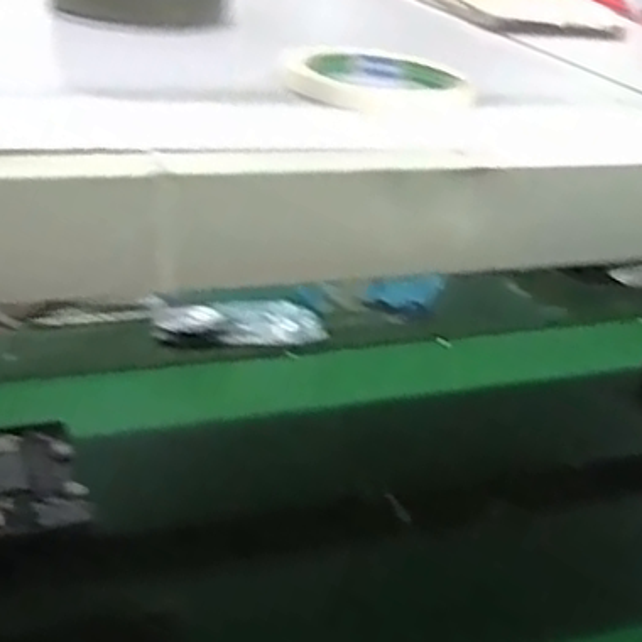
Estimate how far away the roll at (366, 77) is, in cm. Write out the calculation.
Opposite edges: (282, 74), (475, 89)
Physical size ≈ 10.0 cm
Size in the image = √((475 − 282)² + (89 − 74)²) = 194 px
Focal length ≈ 1000 px
Distance from the camera = focal length × physical size ÷ size in the image = 1000 × 10.0 ÷ 194 = 51.5 cm
